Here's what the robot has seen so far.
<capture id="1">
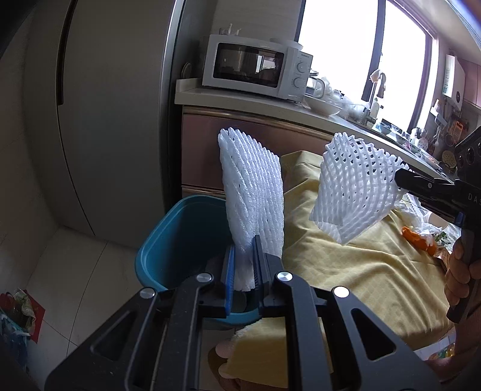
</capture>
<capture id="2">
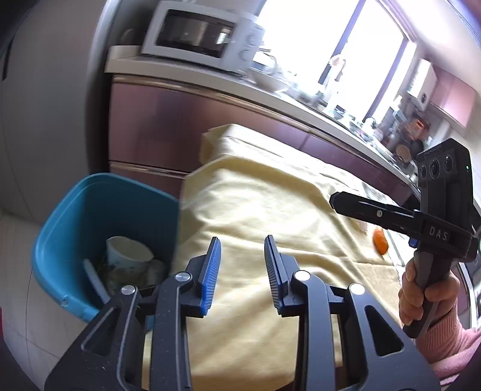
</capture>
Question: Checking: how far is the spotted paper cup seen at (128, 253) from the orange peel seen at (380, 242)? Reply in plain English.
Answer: Straight-line distance, the spotted paper cup seen at (128, 253) to the orange peel seen at (380, 242): 45.6 cm.

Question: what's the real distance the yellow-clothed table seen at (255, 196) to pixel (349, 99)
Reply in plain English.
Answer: The vector from the yellow-clothed table seen at (255, 196) to pixel (349, 99) has a length of 165.6 cm.

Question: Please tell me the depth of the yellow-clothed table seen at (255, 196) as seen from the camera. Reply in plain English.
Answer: The depth at the yellow-clothed table seen at (255, 196) is 23.7 cm.

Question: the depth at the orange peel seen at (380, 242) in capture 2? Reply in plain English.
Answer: The image puts the orange peel seen at (380, 242) in capture 2 at a depth of 26.8 cm.

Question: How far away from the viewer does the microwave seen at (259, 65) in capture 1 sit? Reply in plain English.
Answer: In camera coordinates, the microwave seen at (259, 65) in capture 1 has a depth of 62.8 cm.

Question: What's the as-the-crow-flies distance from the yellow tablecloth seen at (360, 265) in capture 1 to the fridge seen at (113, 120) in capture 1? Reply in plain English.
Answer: The direct distance between the yellow tablecloth seen at (360, 265) in capture 1 and the fridge seen at (113, 120) in capture 1 works out to 72.4 cm.

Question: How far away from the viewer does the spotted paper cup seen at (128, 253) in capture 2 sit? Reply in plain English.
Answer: The camera sees the spotted paper cup seen at (128, 253) in capture 2 at a depth of 26.2 cm.

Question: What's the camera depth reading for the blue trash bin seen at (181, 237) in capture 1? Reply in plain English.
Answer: In camera coordinates, the blue trash bin seen at (181, 237) in capture 1 has a depth of 32.8 cm.

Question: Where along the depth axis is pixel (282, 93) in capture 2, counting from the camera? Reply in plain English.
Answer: Looking through the camera, pixel (282, 93) in capture 2 is about 78.8 cm away.

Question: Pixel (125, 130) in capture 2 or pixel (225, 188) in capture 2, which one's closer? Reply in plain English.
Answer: For pixel (225, 188) in capture 2 versus pixel (125, 130) in capture 2, closer to the camera is pixel (225, 188) in capture 2.

